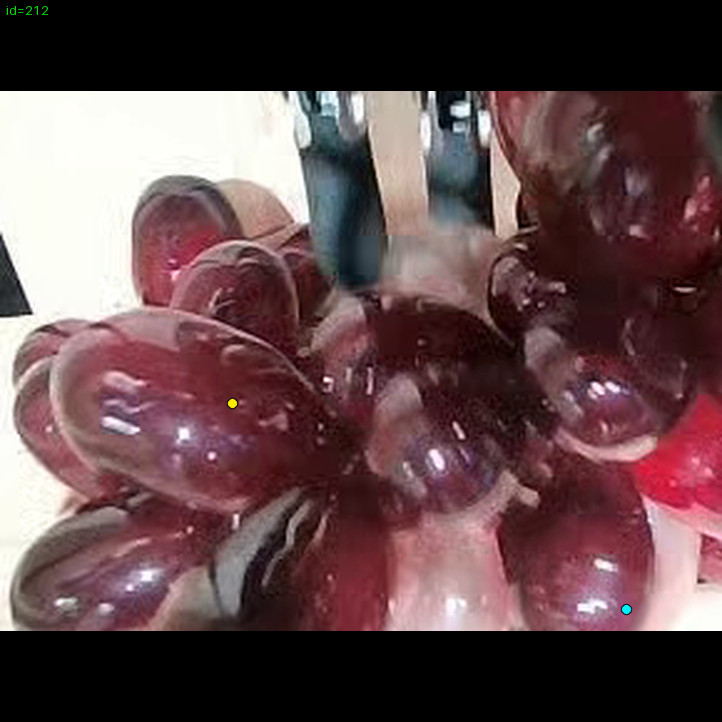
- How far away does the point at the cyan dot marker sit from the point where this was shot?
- Somewhere near 98 millimeters.
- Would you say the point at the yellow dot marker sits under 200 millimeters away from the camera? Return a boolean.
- true
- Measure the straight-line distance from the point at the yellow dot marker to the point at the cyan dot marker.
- It comes to 56 millimeters.
